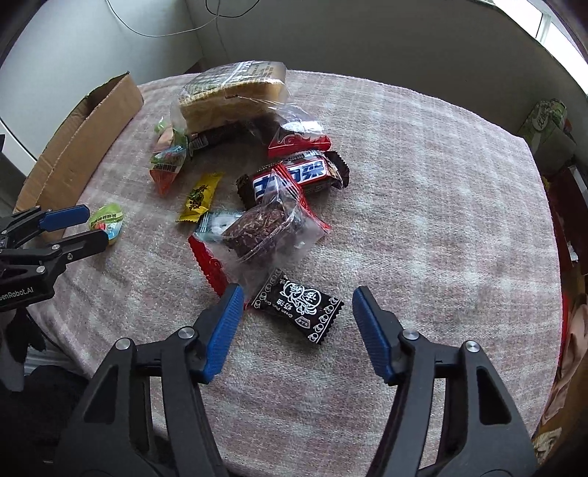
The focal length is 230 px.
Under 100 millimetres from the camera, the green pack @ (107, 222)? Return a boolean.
false
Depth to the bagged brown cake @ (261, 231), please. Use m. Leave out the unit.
0.121
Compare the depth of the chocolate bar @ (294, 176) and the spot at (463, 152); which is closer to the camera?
chocolate bar @ (294, 176)
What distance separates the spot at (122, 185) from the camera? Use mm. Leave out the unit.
186
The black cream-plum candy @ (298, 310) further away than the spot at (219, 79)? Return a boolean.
false
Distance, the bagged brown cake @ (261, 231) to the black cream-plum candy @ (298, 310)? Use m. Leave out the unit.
0.048
